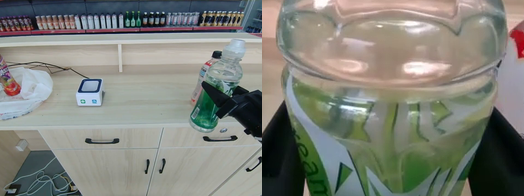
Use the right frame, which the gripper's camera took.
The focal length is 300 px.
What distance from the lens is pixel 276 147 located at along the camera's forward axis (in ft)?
0.287

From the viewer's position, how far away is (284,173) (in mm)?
78

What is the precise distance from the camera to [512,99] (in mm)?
188

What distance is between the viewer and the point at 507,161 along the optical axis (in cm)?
8.9

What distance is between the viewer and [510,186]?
0.256ft

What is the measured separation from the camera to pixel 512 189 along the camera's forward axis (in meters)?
0.077

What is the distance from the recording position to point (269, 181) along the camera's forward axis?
75 mm

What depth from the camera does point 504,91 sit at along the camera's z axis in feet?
0.624

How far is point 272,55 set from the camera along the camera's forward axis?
667 millimetres

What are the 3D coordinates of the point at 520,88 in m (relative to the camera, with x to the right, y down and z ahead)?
(0.074, -0.006, 0.182)
